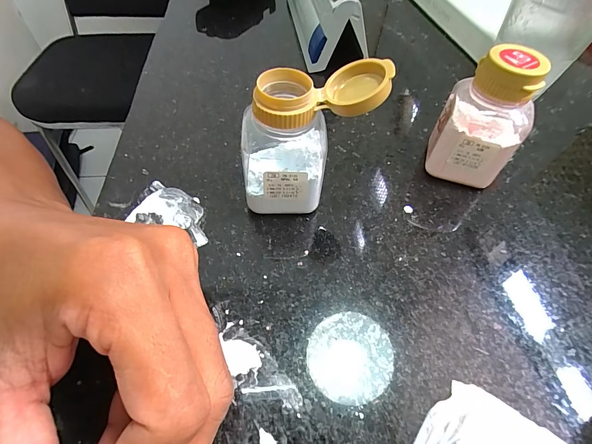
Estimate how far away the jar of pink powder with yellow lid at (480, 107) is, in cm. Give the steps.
Edges: (521, 45), (457, 183)
True span ≈ 8.6 cm
Span in pixels = sqrt((521 - 457)^2 + (183 - 45)^2) = 152 px
Focal length ≈ 320 px
Distance from the camera = focal length * true span / span in pixels = 320 * 8.6 / 152 = 18.1 cm
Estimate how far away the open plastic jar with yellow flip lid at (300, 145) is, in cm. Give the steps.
Edges: (294, 68), (294, 214)
True span ≈ 7.4 cm
Span in pixels = 214 - 68 = 146 px
Distance from the camera = focal length * true span / span in pixels = 320 * 7.4 / 146 = 16.2 cm
